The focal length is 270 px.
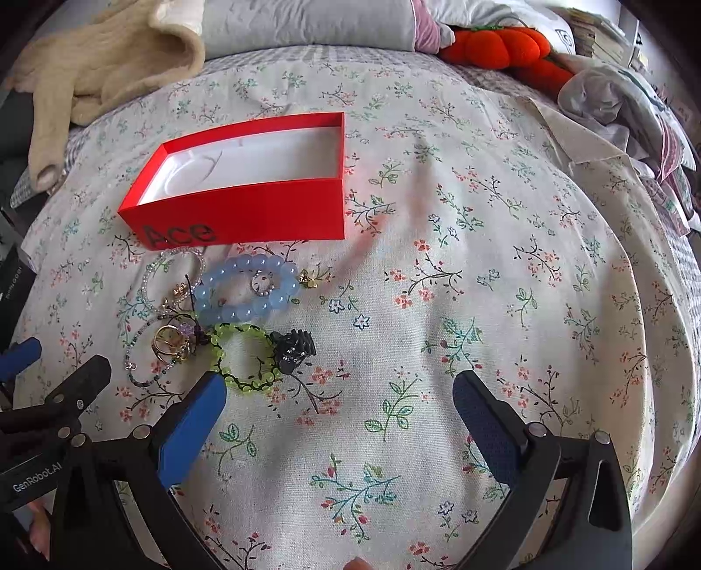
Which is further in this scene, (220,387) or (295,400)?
(295,400)

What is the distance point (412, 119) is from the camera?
1.036 feet

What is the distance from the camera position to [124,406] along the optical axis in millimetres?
132

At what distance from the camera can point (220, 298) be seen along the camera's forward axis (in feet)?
0.572

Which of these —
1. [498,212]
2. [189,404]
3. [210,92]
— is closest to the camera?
[189,404]

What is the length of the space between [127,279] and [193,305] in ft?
0.288

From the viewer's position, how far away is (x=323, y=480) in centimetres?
11.4

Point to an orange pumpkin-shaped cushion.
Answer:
[503, 44]

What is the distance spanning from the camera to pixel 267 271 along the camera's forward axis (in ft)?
0.586

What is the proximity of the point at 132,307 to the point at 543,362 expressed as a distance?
319 millimetres

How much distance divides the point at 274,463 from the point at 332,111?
0.405m

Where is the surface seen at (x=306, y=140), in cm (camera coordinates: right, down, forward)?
(-2.9, -12.5, 19.0)

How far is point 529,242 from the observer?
19.5cm

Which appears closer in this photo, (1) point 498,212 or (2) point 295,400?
(2) point 295,400

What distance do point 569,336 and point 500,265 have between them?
3.31 inches

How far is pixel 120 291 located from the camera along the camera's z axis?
0.179m

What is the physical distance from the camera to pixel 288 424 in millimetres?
131

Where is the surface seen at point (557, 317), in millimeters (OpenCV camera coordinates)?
(171, 17, 164)
